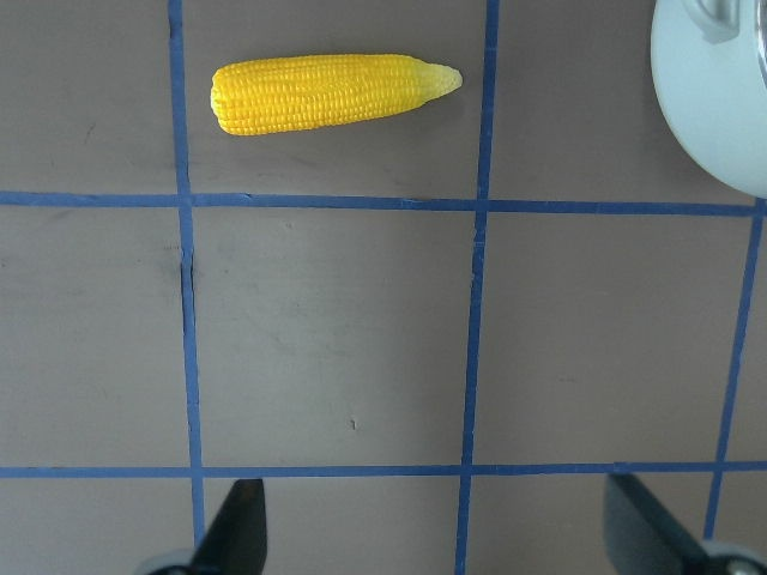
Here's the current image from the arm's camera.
the corn located at (305, 92) in-plane end effector correction:
Left 2.8 inches, up 6.7 inches.
jaw tips to the pot located at (707, 42) forward along the approach axis:
8.0 inches.
the pot located at (707, 42) vertical alignment error from the gripper's centerline, hand camera:
Up 7.5 inches.
